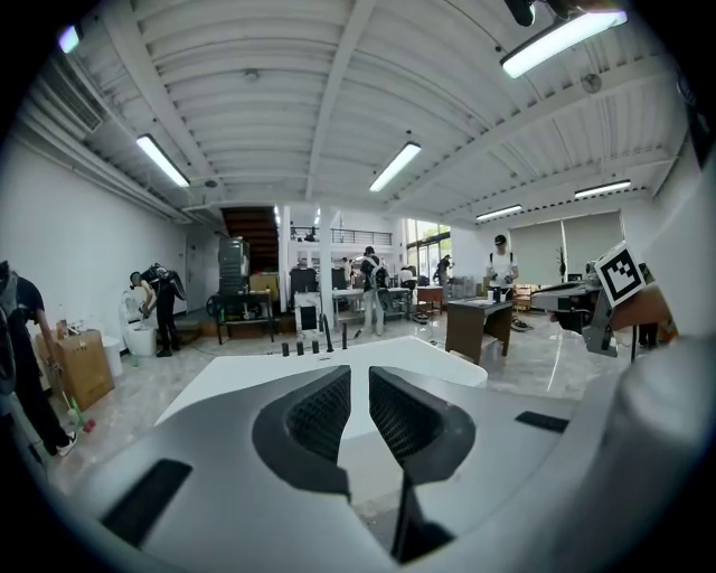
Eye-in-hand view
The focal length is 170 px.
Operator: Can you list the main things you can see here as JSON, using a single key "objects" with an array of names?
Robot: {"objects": ["gripper jaws", "white table", "people", "cardboard box", "dark desk", "ceiling lights", "black-and-white square marker", "white bin", "staircase"]}
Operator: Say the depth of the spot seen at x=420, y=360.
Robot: 3.0 ft.
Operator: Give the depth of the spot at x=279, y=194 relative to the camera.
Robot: 9.2 ft.
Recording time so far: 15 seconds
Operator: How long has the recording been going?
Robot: 15 seconds
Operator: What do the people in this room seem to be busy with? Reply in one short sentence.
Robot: Several people, some wearing backpack-like gear, seem to be handling objects at different spots around a large workshop-like room.
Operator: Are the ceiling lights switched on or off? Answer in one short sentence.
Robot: The ceiling lights are switched on.
